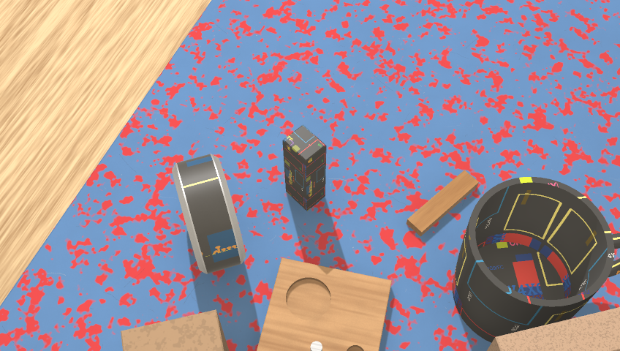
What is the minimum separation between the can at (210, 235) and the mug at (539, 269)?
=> Roughly 6.0 inches.
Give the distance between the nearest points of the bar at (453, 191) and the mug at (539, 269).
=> Roughly 1.4 inches.
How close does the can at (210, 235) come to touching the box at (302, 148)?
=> Roughly 1.9 inches.
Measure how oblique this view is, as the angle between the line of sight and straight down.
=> Roughly 31 degrees.
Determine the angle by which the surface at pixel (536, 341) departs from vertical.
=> Roughly 90 degrees.
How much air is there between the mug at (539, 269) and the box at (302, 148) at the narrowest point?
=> Roughly 4.5 inches.
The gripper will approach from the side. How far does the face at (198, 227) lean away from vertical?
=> Roughly 53 degrees.
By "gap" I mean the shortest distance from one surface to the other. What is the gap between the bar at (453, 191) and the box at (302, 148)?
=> Roughly 2.7 inches.
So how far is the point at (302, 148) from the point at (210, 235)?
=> Roughly 3.6 inches.
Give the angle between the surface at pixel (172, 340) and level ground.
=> Roughly 0 degrees.
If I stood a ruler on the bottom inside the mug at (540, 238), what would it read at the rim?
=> Roughly 3.4 inches.
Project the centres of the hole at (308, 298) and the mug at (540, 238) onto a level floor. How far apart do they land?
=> Roughly 6.0 inches.
